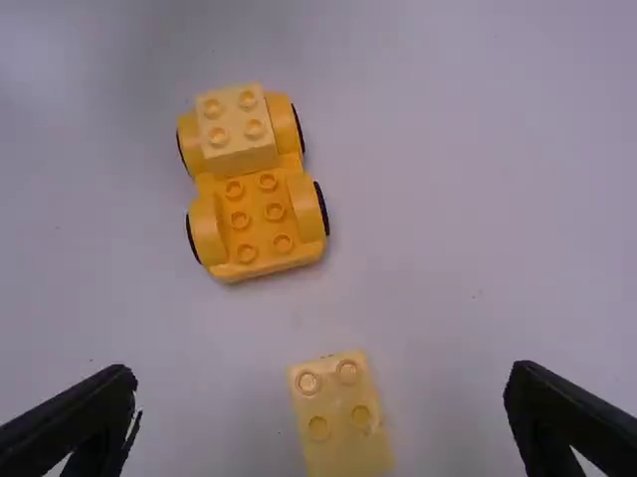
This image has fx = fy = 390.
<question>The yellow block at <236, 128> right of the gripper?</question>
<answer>No.</answer>
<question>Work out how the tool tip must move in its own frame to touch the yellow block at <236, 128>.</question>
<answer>Left by 3.8 cm, up by 4.3 cm and forward by 10.8 cm.</answer>
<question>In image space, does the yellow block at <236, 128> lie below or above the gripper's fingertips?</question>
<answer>Above.</answer>
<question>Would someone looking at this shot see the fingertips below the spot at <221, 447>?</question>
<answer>No.</answer>
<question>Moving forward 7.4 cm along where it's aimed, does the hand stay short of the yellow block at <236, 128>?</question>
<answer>Yes.</answer>
